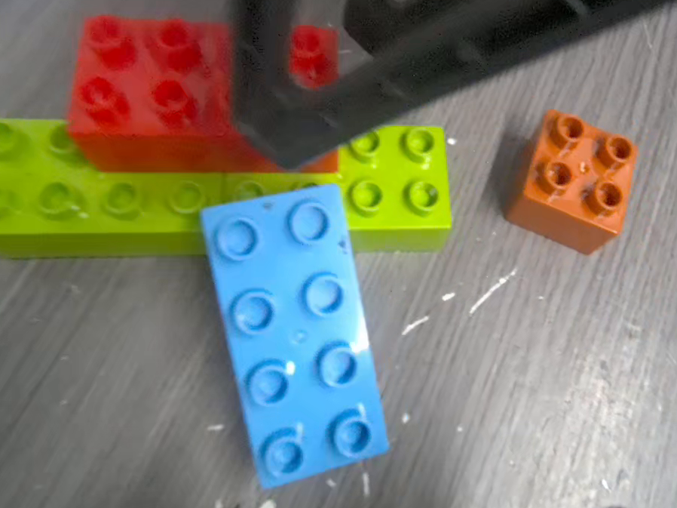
Between the orange-brown square brick near (571, 201) and the blue brick near (279, 242), the one that comes first in depth is the blue brick.
The distance between the lens and the red lego brick near (153, 69) is 12.3 centimetres.
Side to side, the width of the orange-brown square brick near (571, 201) is about 3.2 centimetres.
The blue brick near (279, 242) is roughly 3.2 centimetres across.
From one end to the other, the blue brick near (279, 242) is roughly 6.1 centimetres.
The straight-line distance between the blue brick near (279, 242) and the red lego brick near (153, 69) is 5.1 centimetres.
